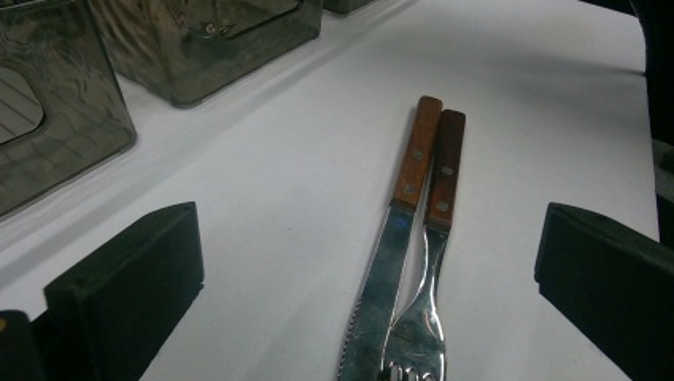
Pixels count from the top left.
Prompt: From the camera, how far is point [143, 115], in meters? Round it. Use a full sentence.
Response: Point [143, 115] has a depth from the camera of 0.20 meters.

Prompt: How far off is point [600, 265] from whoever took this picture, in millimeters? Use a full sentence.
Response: In this image, the depth of point [600, 265] is roughly 67 millimeters.

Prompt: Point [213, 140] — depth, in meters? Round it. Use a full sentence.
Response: Point [213, 140] is at a depth of 0.20 meters.

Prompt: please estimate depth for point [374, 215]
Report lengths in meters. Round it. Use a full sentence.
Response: The camera is separated from point [374, 215] by 0.18 meters.

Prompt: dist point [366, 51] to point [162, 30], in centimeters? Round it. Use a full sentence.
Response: The Euclidean distance from point [366, 51] to point [162, 30] measures 16 centimeters.

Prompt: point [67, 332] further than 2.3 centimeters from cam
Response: yes

